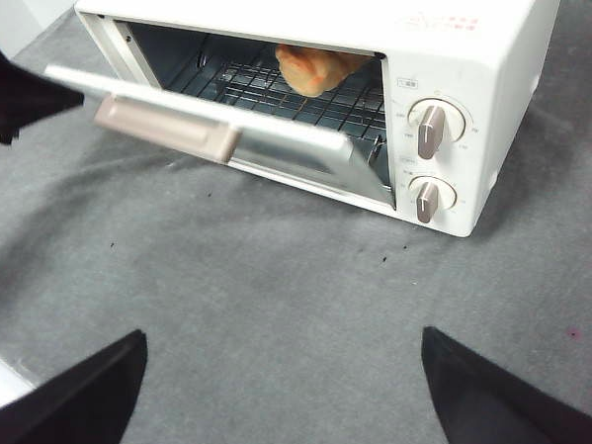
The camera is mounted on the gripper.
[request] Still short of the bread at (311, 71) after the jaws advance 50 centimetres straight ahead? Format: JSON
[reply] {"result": false}
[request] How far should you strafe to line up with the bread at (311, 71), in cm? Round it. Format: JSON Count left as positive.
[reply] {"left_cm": -2}
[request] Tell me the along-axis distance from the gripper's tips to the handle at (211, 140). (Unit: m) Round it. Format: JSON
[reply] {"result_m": 0.23}
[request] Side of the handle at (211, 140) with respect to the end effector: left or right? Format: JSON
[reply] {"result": "left"}
